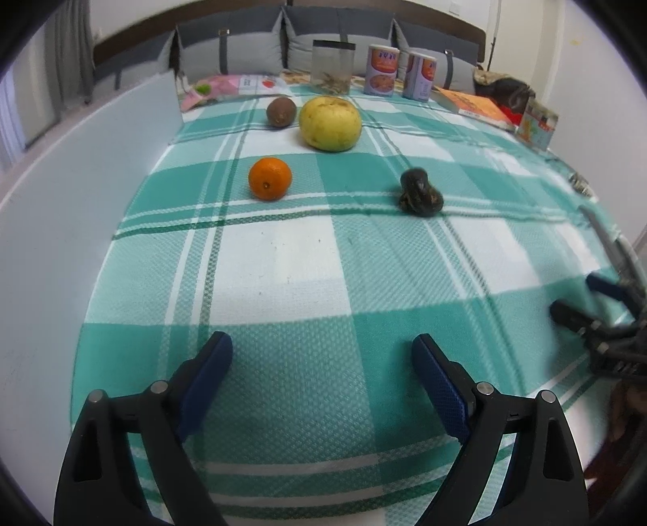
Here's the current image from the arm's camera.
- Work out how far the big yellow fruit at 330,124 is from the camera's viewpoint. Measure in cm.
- That's 20.8 cm.
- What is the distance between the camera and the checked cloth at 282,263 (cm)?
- It's 14.7 cm away.
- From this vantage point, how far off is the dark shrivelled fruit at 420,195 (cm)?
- About 16.4 cm from the camera.
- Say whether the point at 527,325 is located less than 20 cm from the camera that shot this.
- yes
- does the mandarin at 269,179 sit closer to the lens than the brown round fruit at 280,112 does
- yes
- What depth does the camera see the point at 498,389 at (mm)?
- Roughly 99 mm.
